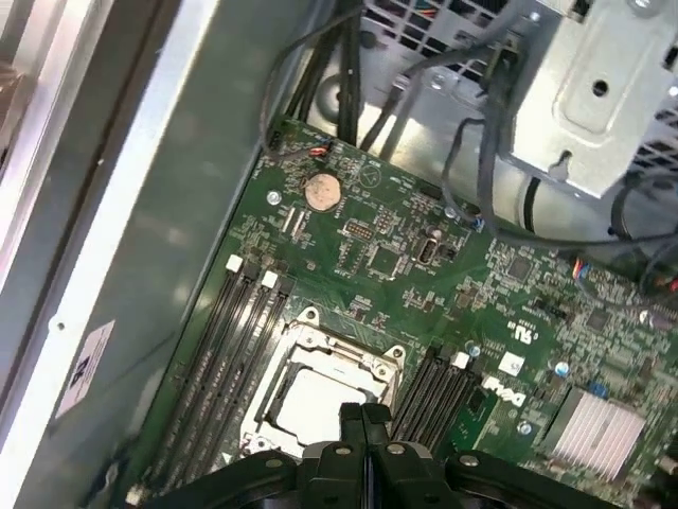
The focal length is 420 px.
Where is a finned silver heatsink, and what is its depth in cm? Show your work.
Location: (599, 435)
Opposite edges: (555, 419), (631, 452)
Size in the image = √((631 - 555)² + (452 - 419)²) = 83 px
True size ≈ 4.9 cm
Distance from the camera = focal length · true size / size in the image = 420 · 4.9 / 83 = 24.8 cm
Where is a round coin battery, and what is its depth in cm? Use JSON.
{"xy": [320, 191], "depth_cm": 23.3}
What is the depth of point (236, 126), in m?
0.174
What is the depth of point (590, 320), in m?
0.253
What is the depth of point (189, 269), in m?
0.206
